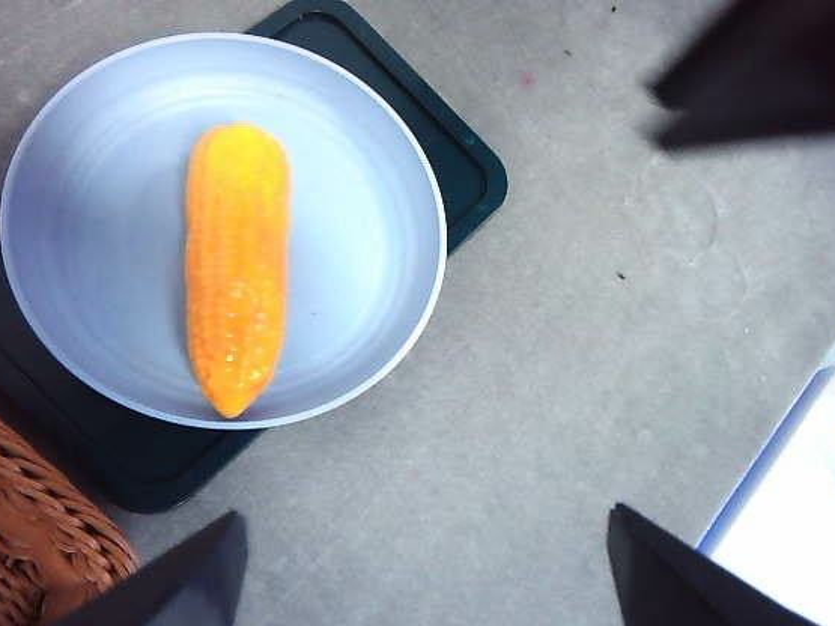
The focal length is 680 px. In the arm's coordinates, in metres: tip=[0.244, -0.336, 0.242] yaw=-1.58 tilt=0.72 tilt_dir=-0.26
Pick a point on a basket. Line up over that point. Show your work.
Basket: pixel (3, 528)
Going straight down, the gripper lands at: (337, 572)
Gap right in the image ≈ -0.131 m
Gap up in the image ≈ 0.015 m
Image right, in the arm's axes = (cos(yaw), sin(yaw)) = (cos(-1.58), sin(-1.58)) = (-0.009, -1.000)
Image up, in the arm's axes = (-sin(yaw), cos(yaw)) = (1.000, -0.009)
Move = gap right × image right + gap up × image up = -0.131 × (-0.009, -1.000) + 0.015 × (1.000, -0.009) = (0.016, 0.131) m
New position = tip + move = (0.244, -0.336) + (0.016, 0.131) = (0.260, -0.205) m
Distance to move = √(0.016² + 0.131²) = 0.132 m
Already lined up (within 0.02 m)? 0.132 ≥ 0.02, so no
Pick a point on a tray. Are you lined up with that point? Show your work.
Tray: pixel (465, 158)
Going straight down, the gripper lands at: (337, 572)
Gap right in the image ≈ 0.064 m
Gap up in the image ≈ 0.228 m
Image right, in the arm's axes = (cos(yaw), sin(yaw)) = (cos(-1.58), sin(-1.58)) = (-0.009, -1.000)
Image up, in the arm's axes = (-sin(yaw), cos(yaw)) = (1.000, -0.009)
Move = gap right × image right + gap up × image up = 0.064 × (-0.009, -1.000) + 0.228 × (1.000, -0.009) = (0.227, -0.066) m
New position = tip + move = (0.244, -0.336) + (0.227, -0.066) = (0.471, -0.402) m
Distance to move = √(0.227² + (-0.066)²) = 0.236 m
Lined up (within 0.02 m)? 0.236 ≥ 0.02, so no
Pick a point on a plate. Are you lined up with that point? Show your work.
Plate: pixel (358, 196)
Going straight down, the gripper lands at: (337, 572)
Gap right in the image ≈ 0.003 m
Gap up in the image ≈ 0.192 m
Image right, in the arm's axes = (cos(yaw), sin(yaw)) = (cos(-1.58), sin(-1.58)) = (-0.009, -1.000)
Image up, in the arm's axes = (-sin(yaw), cos(yaw)) = (1.000, -0.009)
Move = gap right × image right + gap up × image up = 0.003 × (-0.009, -1.000) + 0.192 × (1.000, -0.009) = (0.192, -0.005) m
New position = tip + move = (0.244, -0.336) + (0.192, -0.005) = (0.436, -0.341) m
Distance to move = √(0.192² + (-0.005)²) = 0.192 m
Lined up (within 0.02 m)? 0.192 ≥ 0.02, so no
